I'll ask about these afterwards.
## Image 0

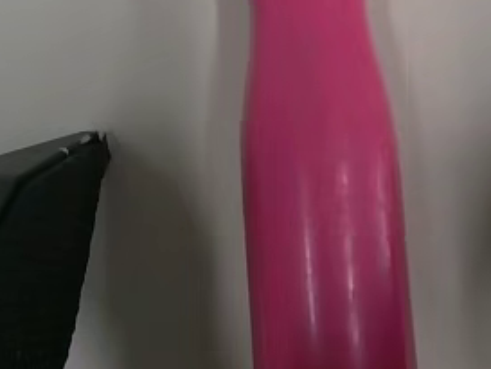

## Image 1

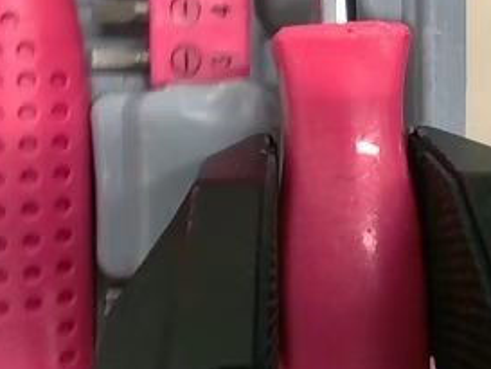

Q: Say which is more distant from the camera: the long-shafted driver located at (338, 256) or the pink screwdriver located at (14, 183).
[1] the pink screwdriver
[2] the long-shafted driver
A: 1
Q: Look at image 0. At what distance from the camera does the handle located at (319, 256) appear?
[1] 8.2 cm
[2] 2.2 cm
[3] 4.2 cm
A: 1
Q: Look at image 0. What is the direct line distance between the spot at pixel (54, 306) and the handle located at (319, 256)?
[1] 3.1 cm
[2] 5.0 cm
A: 1
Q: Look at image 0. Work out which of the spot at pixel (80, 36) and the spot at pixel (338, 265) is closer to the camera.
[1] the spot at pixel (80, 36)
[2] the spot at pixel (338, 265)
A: 2
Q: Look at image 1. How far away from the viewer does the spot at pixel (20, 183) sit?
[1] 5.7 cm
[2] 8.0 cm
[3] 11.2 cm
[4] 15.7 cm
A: 3
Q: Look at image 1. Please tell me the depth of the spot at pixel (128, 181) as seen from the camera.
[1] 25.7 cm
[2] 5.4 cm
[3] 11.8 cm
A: 3
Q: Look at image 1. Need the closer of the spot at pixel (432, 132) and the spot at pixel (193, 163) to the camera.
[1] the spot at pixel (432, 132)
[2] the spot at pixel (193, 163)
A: 1
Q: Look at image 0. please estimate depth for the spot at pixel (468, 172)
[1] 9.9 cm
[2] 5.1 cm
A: 1
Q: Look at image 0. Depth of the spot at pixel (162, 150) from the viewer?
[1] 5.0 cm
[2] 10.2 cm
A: 2
